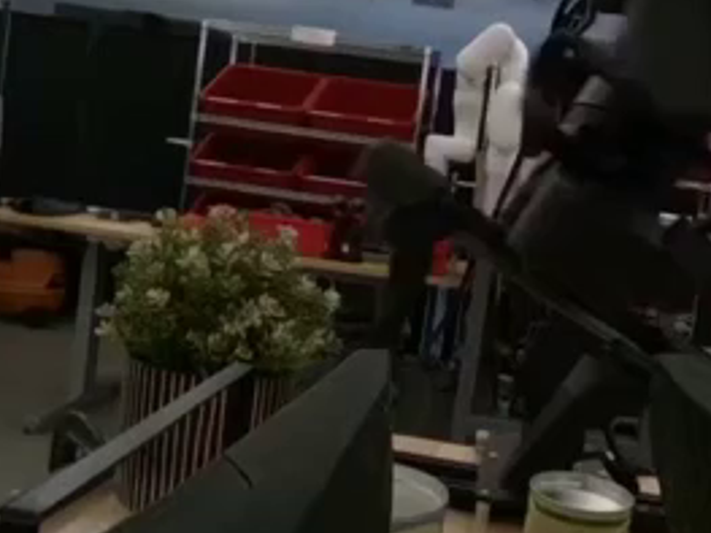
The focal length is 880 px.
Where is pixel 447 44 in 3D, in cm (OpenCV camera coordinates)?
(56.1, -133.2, 520.9)

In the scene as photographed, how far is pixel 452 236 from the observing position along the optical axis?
1.242 ft

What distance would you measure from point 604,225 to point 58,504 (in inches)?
8.24

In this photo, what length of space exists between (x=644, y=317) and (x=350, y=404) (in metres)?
0.28

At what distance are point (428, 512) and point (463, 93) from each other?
8.310ft

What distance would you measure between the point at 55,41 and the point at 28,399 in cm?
203.5

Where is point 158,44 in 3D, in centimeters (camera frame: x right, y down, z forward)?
(-102.1, -116.9, 473.4)

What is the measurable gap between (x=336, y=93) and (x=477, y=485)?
3.76 m

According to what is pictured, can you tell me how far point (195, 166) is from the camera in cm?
443.8

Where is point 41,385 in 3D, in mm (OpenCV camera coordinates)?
(-1340, 513, 3983)

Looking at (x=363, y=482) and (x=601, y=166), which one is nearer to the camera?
(x=363, y=482)

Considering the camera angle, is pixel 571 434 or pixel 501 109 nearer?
pixel 571 434

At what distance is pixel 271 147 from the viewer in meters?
4.39

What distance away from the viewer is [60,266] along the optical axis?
4744mm

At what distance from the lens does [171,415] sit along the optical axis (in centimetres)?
35.9

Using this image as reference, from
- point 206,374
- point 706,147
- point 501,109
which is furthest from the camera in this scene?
point 501,109

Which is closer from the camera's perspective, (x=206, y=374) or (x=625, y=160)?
(x=625, y=160)

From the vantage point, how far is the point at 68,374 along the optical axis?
13.616 ft

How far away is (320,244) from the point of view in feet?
11.12

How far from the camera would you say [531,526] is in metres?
0.56

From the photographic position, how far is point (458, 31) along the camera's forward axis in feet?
17.09

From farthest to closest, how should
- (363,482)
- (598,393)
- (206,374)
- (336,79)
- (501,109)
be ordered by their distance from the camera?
(336,79) → (501,109) → (206,374) → (598,393) → (363,482)

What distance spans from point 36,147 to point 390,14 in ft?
6.97
